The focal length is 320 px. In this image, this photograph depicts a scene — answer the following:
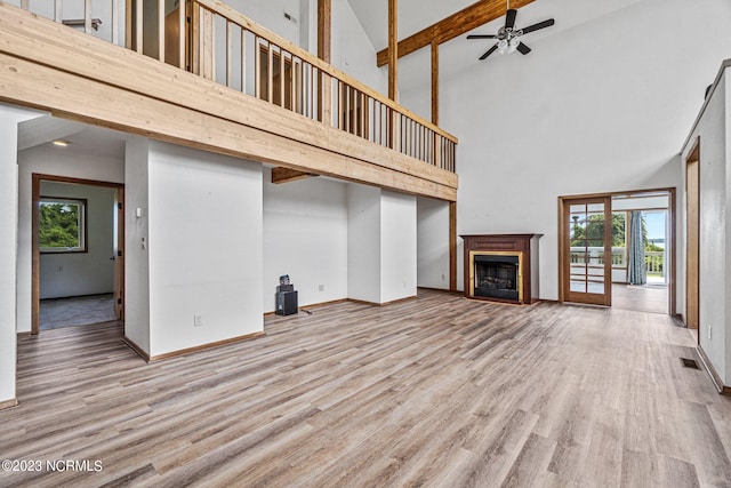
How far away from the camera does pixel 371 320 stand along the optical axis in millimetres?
4859

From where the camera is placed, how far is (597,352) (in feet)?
11.5

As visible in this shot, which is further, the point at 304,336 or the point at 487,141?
the point at 487,141

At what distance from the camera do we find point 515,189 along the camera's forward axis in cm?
669

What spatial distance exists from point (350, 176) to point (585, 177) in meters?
4.61

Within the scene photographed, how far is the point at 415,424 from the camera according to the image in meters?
2.10

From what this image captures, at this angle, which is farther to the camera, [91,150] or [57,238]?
[57,238]

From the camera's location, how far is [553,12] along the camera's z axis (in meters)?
5.82

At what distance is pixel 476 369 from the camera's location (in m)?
3.00

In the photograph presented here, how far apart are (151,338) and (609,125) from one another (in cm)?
760

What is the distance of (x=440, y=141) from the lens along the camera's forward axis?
6.82 m

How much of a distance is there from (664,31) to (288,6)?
643cm

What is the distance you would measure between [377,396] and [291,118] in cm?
289

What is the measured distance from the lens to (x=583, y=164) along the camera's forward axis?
5984 mm

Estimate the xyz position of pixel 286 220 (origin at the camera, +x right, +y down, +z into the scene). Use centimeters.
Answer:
(-137, -41, 554)

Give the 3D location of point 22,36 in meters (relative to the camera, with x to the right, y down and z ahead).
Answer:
(-2.17, -1.31, 2.04)

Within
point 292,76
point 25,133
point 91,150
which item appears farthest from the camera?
point 91,150

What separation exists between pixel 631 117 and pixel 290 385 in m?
6.82

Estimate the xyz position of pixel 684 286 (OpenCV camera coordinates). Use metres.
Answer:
(4.61, 0.61, 4.66)

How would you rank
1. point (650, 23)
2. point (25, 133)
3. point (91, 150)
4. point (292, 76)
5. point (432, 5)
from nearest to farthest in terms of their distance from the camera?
point (25, 133) < point (292, 76) < point (91, 150) < point (650, 23) < point (432, 5)

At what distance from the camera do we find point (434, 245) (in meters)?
7.88

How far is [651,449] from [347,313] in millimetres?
3998

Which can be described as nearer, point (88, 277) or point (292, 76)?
point (292, 76)
